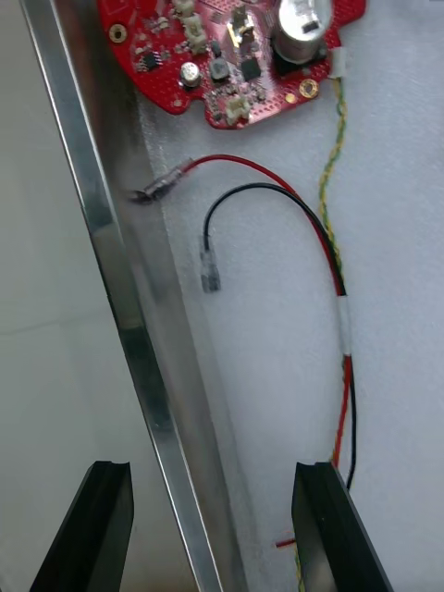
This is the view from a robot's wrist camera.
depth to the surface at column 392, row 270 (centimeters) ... 14.0
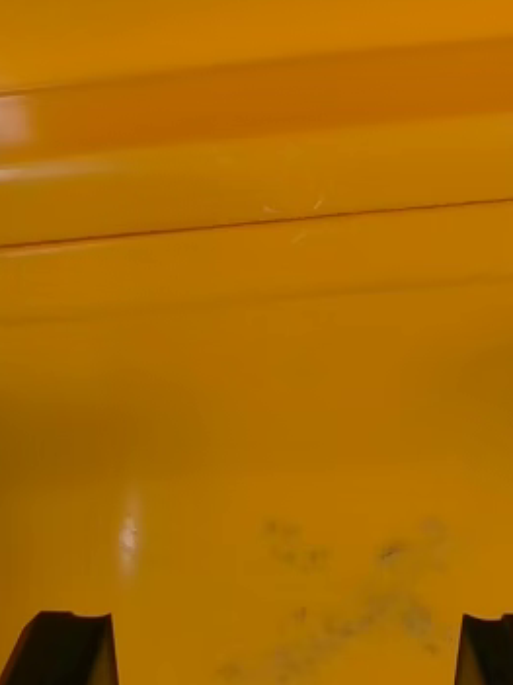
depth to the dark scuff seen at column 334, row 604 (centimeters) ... 25.5
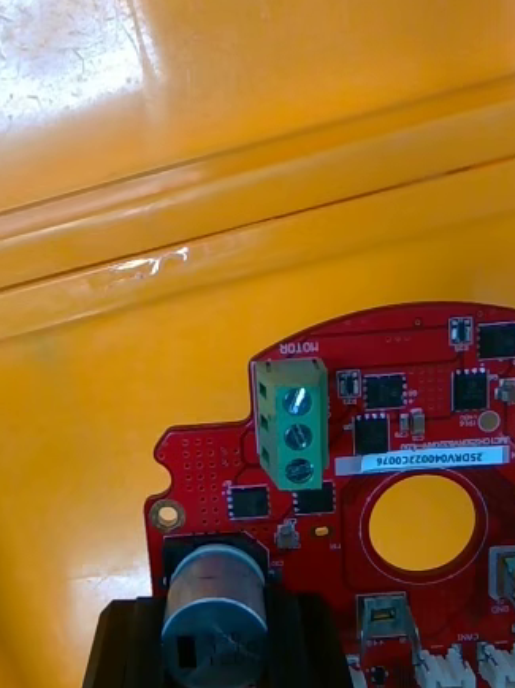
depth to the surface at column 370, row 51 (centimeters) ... 22.8
